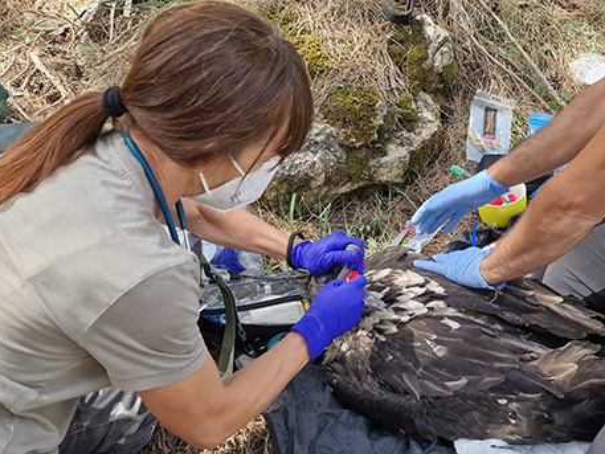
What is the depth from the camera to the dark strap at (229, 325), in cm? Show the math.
Opposite edges: (204, 259), (224, 379)
Physical size across the view: about 38.3 cm
Size in pixels = sqrt((224 - 204)^2 + (379 - 259)^2) = 122 px
Focal length: about 680 px
Depth = focal length * physical size / size in pixels = 680 * 38.3 / 122 = 213.5 cm
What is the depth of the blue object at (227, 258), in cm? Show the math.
Opposite edges: (213, 254), (245, 268)
Physical size across the view: about 14.9 cm
Size in pixels = sqrt((245 - 213)^2 + (268 - 254)^2) = 35 px
Depth = focal length * physical size / size in pixels = 680 * 14.9 / 35 = 289.5 cm
